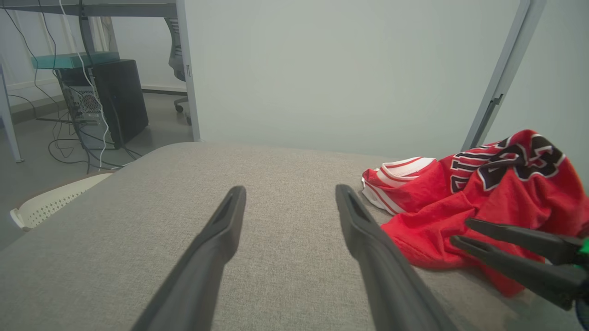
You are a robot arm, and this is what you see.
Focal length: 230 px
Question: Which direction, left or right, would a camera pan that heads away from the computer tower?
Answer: right

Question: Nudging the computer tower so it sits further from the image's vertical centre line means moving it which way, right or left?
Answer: left

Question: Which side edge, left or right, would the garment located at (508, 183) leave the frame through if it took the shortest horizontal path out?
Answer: right

